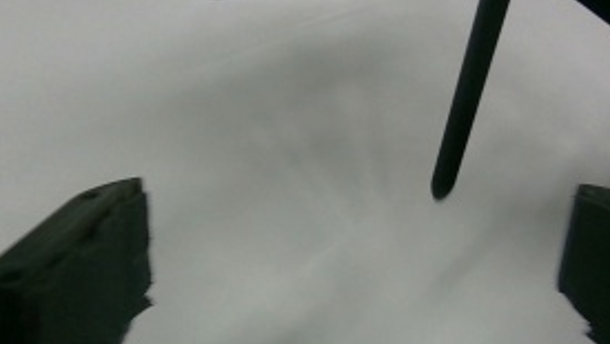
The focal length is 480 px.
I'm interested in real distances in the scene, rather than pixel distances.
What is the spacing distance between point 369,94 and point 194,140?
0.352ft

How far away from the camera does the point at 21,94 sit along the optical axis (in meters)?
0.194

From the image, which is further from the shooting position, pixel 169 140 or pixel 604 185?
pixel 604 185

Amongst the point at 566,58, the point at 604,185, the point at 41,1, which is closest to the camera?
the point at 41,1

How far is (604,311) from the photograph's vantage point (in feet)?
0.261

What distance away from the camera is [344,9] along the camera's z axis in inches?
12.36

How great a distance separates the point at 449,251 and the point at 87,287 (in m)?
0.177

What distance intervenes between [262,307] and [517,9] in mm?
353

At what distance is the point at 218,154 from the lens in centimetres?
20.8

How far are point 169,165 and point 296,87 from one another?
8.5 centimetres

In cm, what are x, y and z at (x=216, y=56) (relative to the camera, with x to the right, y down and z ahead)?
(-4.5, -5.8, 24.5)

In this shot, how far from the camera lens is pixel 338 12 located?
1.017 feet

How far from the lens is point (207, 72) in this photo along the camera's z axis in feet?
0.777

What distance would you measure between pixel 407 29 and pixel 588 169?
0.479 ft

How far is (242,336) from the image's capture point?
0.535ft

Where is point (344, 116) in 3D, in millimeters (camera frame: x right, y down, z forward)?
(21, -28, 250)

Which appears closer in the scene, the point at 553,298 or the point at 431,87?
the point at 553,298

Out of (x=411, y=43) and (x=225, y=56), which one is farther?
(x=411, y=43)

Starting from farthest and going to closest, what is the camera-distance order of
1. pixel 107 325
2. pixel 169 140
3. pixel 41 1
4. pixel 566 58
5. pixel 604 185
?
pixel 566 58 → pixel 604 185 → pixel 41 1 → pixel 169 140 → pixel 107 325

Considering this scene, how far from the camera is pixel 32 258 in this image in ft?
0.215

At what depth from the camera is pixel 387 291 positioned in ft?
0.635

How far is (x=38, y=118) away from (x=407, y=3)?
10.12 inches

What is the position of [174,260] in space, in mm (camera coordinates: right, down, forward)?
(-47, 32, 172)
